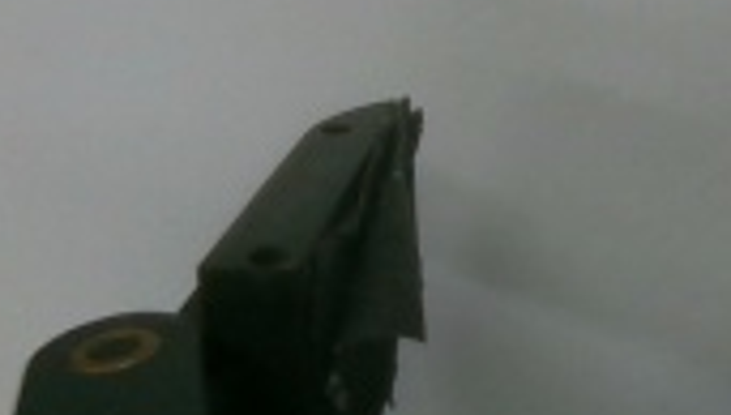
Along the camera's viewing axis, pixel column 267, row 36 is 13.9 cm out.
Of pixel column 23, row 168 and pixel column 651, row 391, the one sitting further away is pixel column 23, row 168.
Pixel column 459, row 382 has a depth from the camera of 13.0 cm.
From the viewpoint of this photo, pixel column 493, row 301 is 12.8 cm away.
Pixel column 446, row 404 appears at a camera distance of 13.1 cm.
